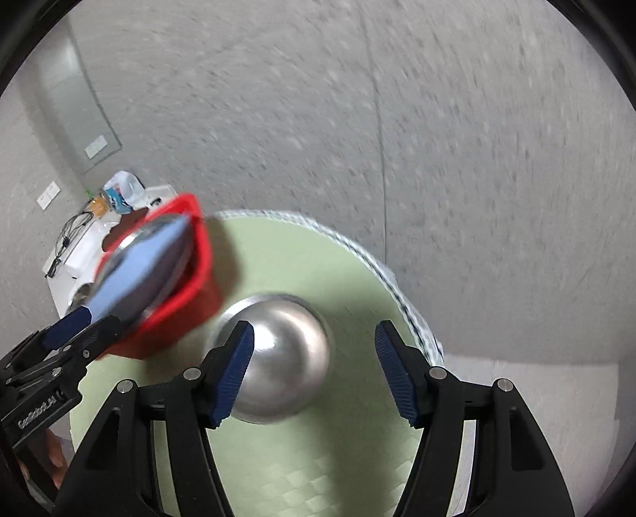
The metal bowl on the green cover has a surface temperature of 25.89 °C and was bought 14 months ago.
Operator: What is the depth value of the basin located at (187, 294)?
Robot: 21.0 centimetres
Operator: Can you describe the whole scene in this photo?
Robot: A round surface with a pale green cover holds a shiny metal bowl and a red plastic container with a blue item and metal in it. Black gripper jaws with blue pads reach in from the bottom, and a second gripper is visible at the left. Behind them are a grey speckled wall and a small white surface with cables and assorted items.
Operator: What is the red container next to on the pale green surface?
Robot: A shiny metal bowl
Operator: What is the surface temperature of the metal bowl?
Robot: 25.89 °C
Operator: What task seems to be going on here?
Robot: A gripper seems to be about to pick up or move the metal bowl.
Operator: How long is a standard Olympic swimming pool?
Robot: A standard Olympic swimming pool is 50 metres long.
